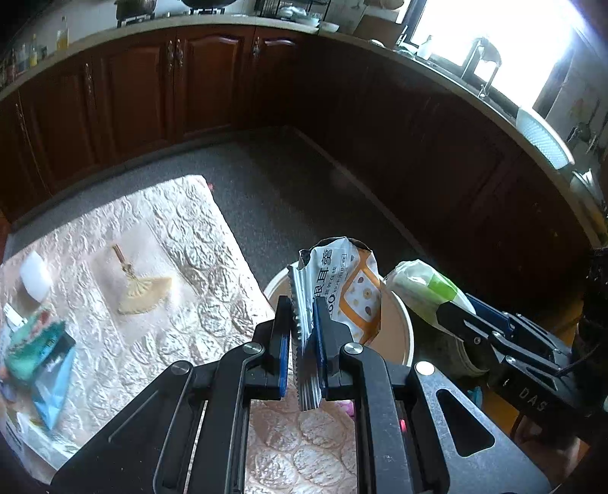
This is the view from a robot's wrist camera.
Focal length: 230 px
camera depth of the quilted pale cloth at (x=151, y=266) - 22.7cm
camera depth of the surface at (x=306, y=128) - 140.2cm
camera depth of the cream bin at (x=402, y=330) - 37.7cm
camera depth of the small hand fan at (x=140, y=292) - 20.7cm
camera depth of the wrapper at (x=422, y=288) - 14.5cm
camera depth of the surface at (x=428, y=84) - 69.2cm
